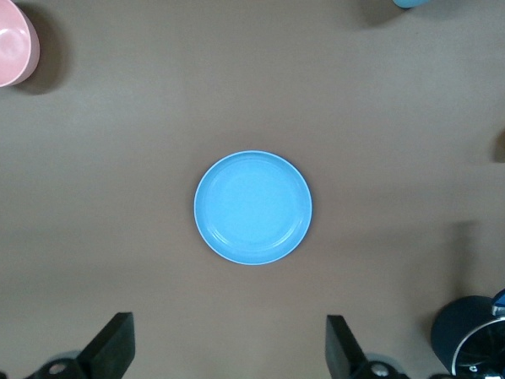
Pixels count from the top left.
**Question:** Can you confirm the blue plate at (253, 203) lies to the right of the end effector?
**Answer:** yes

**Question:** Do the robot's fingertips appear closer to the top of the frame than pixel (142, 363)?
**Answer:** yes

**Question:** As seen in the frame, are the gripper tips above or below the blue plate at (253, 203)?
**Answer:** below

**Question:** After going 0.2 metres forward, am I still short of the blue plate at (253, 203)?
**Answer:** yes

